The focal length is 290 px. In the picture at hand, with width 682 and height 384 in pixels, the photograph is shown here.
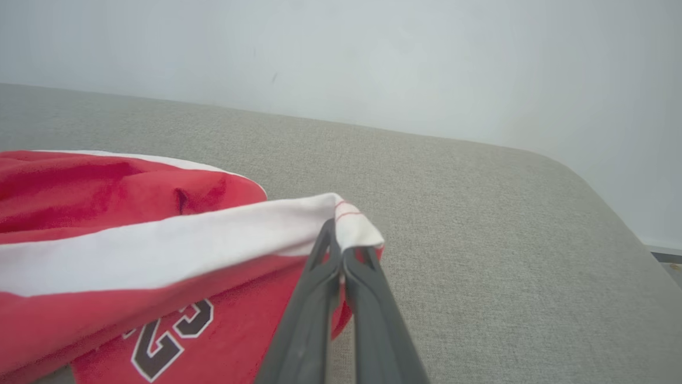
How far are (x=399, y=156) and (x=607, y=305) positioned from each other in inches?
9.18

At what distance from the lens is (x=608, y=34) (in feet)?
1.426

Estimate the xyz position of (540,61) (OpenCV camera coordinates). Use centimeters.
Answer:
(33.0, -21.7, 46.9)

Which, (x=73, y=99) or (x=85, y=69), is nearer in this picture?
(x=73, y=99)

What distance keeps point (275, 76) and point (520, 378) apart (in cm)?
53.6

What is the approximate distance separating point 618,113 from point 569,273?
46.8cm

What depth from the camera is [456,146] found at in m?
0.390

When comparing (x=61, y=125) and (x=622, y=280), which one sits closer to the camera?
(x=622, y=280)

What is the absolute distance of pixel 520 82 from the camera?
49.1cm

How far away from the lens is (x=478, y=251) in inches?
8.91

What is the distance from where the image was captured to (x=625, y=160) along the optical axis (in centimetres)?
54.0

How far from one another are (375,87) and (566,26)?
1.019 feet

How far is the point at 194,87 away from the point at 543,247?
59.5 centimetres

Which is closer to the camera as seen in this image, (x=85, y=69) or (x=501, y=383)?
(x=501, y=383)

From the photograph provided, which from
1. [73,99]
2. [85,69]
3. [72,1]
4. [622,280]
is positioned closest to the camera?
[622,280]

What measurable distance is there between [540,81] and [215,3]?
1.800 feet

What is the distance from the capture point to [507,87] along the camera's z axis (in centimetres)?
49.8

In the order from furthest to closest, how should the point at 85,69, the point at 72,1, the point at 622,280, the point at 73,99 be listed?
the point at 85,69 > the point at 72,1 > the point at 73,99 > the point at 622,280

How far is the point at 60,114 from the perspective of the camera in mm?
315

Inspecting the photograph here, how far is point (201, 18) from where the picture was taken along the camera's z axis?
0.485 m

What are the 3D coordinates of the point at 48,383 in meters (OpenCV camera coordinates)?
(-0.148, 0.096, 0.131)

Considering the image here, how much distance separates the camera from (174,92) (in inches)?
21.89

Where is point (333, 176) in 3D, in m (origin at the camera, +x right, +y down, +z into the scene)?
(-0.007, -0.015, 0.281)
